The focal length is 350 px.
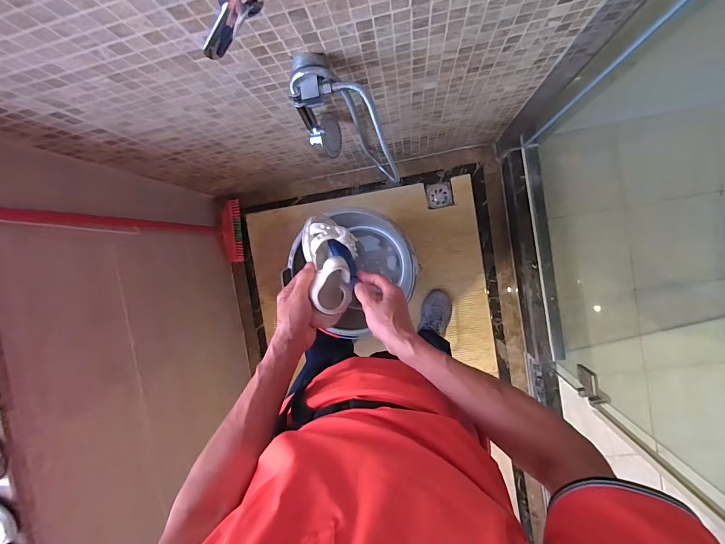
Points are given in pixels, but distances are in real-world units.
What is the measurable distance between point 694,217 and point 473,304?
2.369 feet

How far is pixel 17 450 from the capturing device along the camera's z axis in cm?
57.5

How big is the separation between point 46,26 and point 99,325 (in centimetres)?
59.8

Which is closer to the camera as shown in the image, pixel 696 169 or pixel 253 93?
pixel 253 93

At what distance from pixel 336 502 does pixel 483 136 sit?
1141mm

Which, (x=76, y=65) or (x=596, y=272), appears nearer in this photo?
(x=76, y=65)

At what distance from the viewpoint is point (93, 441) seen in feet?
2.399

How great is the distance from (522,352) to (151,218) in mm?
1317

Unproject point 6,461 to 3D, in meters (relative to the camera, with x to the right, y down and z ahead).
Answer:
(-0.568, 0.302, 0.561)

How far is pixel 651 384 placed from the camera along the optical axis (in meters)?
1.129

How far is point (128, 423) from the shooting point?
0.832m

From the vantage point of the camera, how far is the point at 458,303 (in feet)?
4.277

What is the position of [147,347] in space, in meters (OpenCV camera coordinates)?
(-0.572, 0.202, 0.937)

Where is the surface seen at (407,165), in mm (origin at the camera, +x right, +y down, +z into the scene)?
(171, -400, 1323)

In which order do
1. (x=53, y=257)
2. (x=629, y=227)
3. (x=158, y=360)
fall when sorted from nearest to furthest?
(x=53, y=257) → (x=158, y=360) → (x=629, y=227)

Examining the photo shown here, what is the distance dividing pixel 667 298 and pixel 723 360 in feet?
0.839

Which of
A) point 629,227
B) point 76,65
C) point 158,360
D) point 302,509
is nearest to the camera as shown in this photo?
point 302,509

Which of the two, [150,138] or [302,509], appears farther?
[150,138]

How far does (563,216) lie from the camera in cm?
120.7

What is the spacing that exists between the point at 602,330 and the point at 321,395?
114.9 cm

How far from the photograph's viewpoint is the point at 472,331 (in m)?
1.300

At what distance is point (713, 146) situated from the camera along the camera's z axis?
103.3 cm

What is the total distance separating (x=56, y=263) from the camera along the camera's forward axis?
71.2 centimetres
